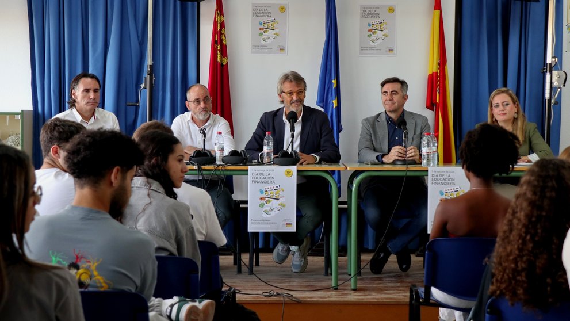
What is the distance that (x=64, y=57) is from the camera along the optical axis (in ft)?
16.0

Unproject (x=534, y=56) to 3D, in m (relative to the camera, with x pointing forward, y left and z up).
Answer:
(4.79, -2.06, 0.86)

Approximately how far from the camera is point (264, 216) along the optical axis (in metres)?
3.48

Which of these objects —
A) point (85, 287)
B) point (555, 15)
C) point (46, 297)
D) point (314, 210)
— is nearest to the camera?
point (46, 297)

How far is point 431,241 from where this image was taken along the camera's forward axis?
2061 millimetres

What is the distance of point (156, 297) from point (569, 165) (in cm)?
127

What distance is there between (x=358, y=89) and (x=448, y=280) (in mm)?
3031

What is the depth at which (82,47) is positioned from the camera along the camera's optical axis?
487cm

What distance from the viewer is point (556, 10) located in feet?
15.6

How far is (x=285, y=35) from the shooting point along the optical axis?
4980mm

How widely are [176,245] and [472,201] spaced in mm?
1096

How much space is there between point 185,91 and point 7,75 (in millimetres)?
1542

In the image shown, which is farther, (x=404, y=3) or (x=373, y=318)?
(x=404, y=3)

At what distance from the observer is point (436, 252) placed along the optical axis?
209cm

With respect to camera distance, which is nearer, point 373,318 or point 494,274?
point 494,274

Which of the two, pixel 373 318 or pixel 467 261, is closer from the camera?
pixel 467 261

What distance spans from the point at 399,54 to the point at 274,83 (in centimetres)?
110

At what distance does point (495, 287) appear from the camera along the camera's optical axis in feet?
5.06

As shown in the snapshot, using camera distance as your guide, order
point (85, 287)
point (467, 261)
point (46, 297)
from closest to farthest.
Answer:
1. point (46, 297)
2. point (85, 287)
3. point (467, 261)

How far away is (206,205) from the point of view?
7.88 ft

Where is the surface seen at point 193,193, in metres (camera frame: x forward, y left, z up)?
(2.38, 0.38, -0.14)

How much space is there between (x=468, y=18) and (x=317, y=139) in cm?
176

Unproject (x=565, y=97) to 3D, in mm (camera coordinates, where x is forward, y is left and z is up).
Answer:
(4898, -2376, 533)
